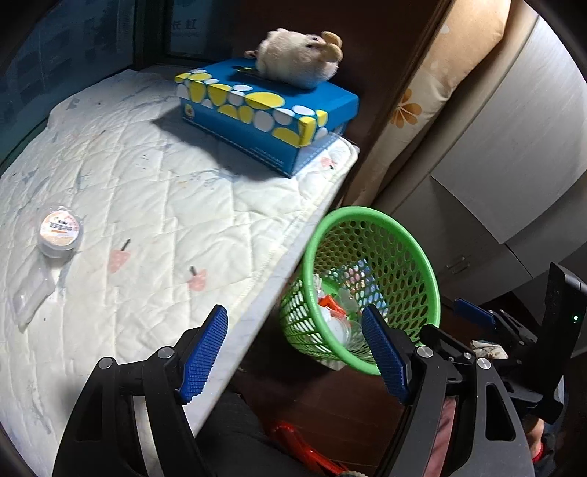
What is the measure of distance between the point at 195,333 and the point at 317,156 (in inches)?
11.36

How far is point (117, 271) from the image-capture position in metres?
0.17

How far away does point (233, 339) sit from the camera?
18.1 cm

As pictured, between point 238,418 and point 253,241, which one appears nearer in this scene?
point 253,241

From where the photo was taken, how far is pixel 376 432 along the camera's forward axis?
2.082 ft

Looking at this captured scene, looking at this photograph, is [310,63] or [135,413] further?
[310,63]

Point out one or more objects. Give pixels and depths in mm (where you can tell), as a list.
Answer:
- plush toy [301, 55]: 182 mm
- clear plastic wrapper [31, 295]
- small round lidded cup [61, 230]
- blue tissue box [267, 113]: 204 mm

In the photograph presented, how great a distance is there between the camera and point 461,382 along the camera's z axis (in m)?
0.06

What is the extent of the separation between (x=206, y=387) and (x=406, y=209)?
732 mm

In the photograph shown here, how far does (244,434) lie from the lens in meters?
0.24

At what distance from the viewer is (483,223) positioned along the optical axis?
0.52 metres

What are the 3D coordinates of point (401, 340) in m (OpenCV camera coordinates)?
(0.046, 0.038, 0.082)

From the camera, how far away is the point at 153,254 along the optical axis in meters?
0.19

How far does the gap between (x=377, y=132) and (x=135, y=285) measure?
416mm

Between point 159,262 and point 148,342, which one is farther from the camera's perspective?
point 159,262

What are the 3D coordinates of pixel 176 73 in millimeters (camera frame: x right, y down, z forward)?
(-307, -466, 400)

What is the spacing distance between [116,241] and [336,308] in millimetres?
437

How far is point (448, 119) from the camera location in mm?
483
